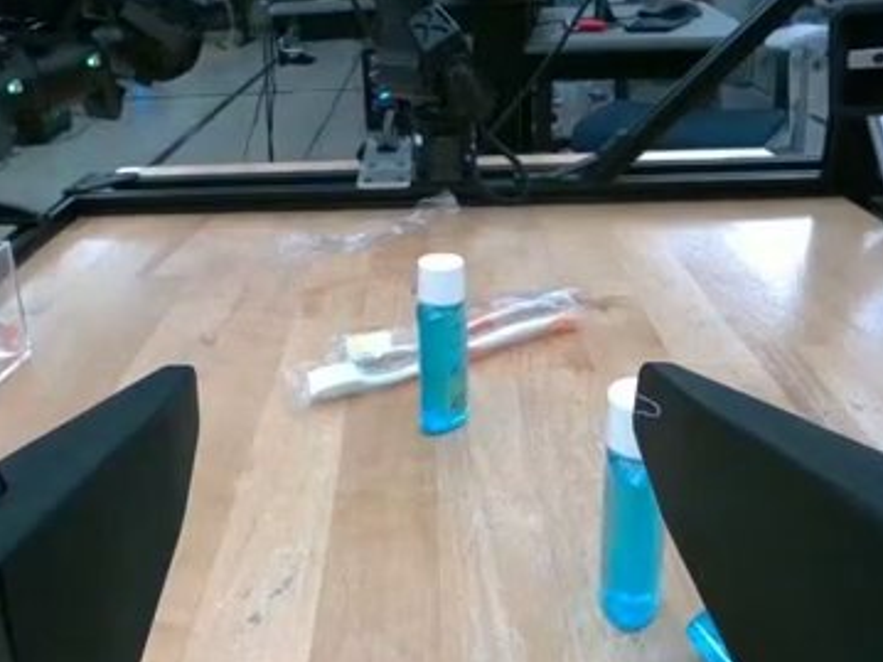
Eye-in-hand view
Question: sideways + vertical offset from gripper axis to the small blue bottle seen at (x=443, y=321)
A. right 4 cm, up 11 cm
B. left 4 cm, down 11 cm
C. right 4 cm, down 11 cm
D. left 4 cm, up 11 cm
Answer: C

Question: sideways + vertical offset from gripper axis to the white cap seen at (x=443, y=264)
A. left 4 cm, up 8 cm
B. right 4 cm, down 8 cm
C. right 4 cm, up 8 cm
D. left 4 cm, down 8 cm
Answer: B

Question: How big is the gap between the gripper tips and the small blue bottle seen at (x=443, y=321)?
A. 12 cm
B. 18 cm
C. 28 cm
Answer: C

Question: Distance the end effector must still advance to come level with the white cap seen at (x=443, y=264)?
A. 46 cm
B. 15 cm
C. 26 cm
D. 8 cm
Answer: C

